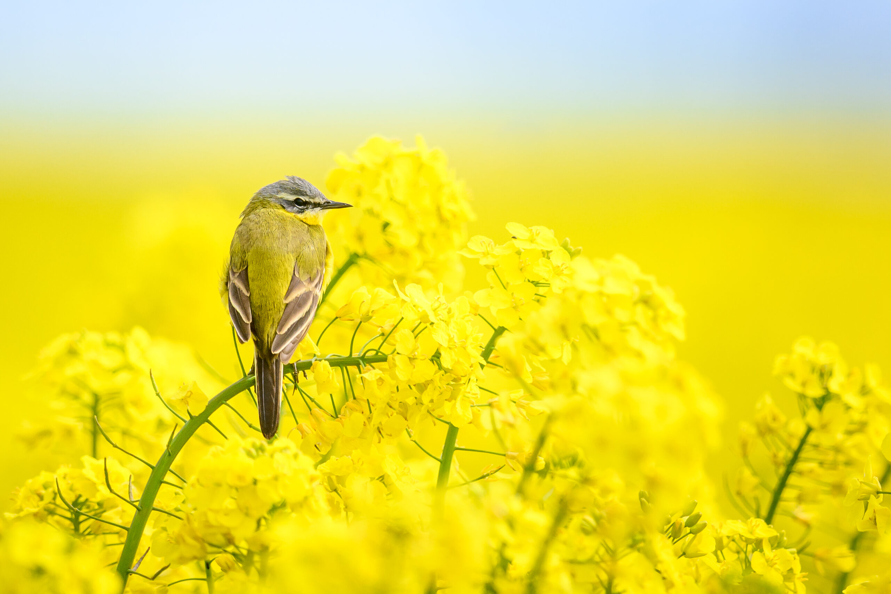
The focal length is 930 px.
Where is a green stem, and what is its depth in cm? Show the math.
Location: (186, 435)
Edge pixels: (119, 558), (384, 355)
Apparent size = √((384 − 119)² + (558 − 355)²) = 334 px
Physical size ≈ 15.2 cm
Distance = focal length × physical size / apparent size = 930 × 15.2 / 334 = 42.3 cm
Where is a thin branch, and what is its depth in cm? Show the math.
Location: (786, 476)
Edge pixels: (765, 522), (809, 426)
Apparent size = √((809 − 765)² + (522 − 426)²) = 106 px
Physical size ≈ 5.8 cm
Distance = focal length × physical size / apparent size = 930 × 5.8 / 106 = 50.9 cm
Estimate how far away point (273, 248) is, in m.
0.637
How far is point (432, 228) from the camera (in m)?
0.578
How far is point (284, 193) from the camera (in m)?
0.748
